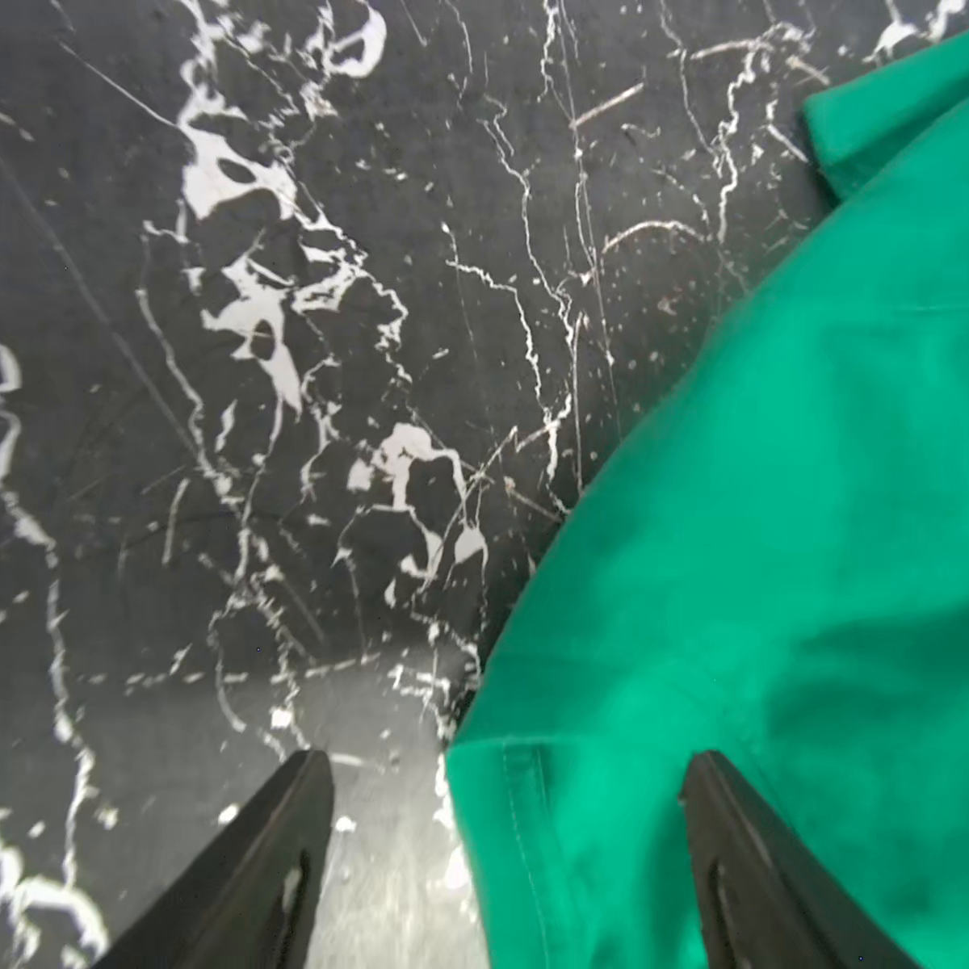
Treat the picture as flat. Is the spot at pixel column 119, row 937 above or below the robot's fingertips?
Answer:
Below.
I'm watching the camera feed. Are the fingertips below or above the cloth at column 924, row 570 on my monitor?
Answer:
Below.
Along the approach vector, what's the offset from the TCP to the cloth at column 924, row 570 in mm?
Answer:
52 mm.
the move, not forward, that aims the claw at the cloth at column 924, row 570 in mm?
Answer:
Right: 107 mm / up: 4 mm.
